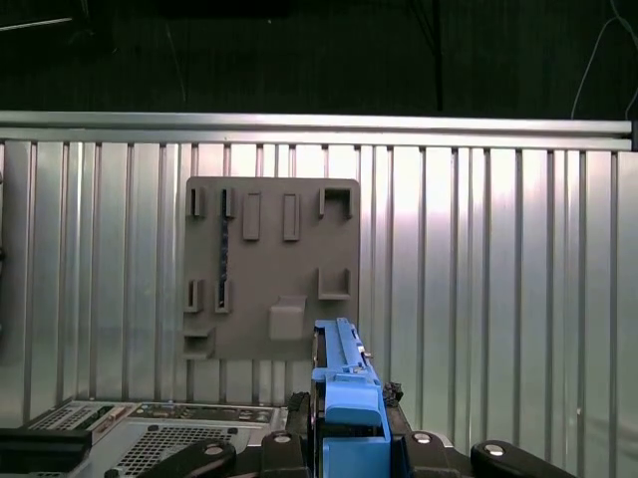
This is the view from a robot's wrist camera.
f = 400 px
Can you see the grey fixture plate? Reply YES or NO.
YES

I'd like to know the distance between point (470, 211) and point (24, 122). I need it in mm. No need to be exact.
551mm

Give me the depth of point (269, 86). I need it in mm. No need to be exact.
1251mm

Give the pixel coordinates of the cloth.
cloth not visible

